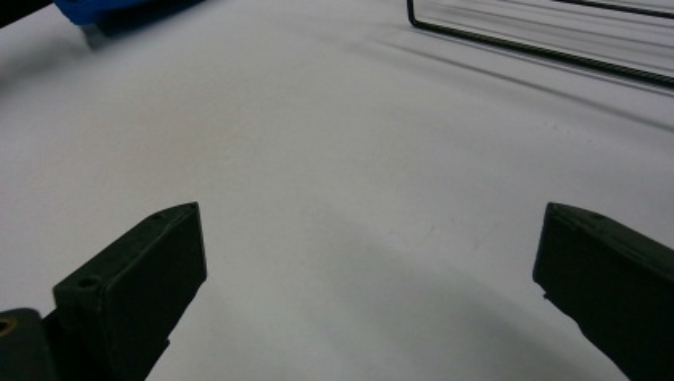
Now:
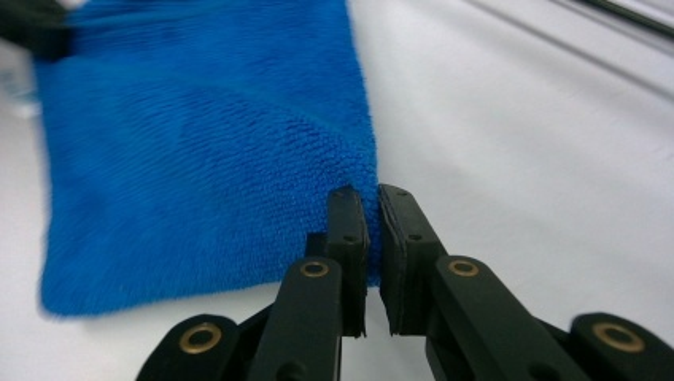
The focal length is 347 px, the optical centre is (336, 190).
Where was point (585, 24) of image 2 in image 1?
[485, 56]
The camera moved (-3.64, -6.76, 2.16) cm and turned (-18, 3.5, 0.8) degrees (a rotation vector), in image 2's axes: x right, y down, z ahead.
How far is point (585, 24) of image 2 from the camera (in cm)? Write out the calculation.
Match in image 1: (485, 56)
Lens distortion: small
Corrected for the turn = (485, 56) rotated by (18, -3.5, -0.8) degrees = (484, -88)
Shift in y = -88 − 24 = -112 px
Pixels from centre = -88 − 190 = -278 px
Depth = (focal length × move down − pixels from centre × move ahead) / shift = (347 × (-6.76) − (-278) × 2.16) / (-112) = (-2345.72 − (-600.48)) / (-112) = -1745.24 / (-112) = 15.6 cm
